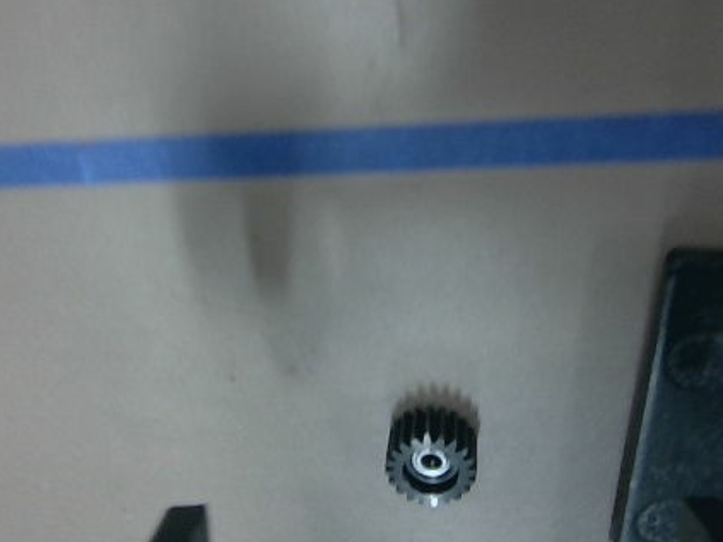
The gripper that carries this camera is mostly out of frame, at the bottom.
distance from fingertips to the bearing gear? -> 2.9 cm.
